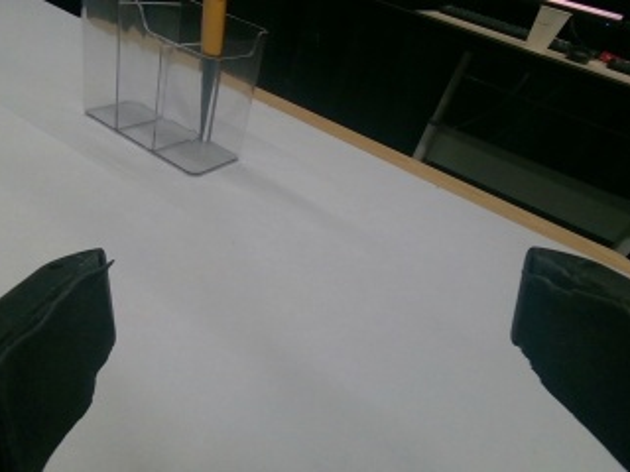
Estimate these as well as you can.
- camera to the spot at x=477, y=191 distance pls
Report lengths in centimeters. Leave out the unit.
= 50.6
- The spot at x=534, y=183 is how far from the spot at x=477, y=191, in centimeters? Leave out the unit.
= 129.4
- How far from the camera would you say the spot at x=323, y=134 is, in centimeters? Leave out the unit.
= 45.4
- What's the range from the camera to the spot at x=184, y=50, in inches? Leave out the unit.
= 10.5
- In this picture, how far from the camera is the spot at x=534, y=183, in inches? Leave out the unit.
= 64.5
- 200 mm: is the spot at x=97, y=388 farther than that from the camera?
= no
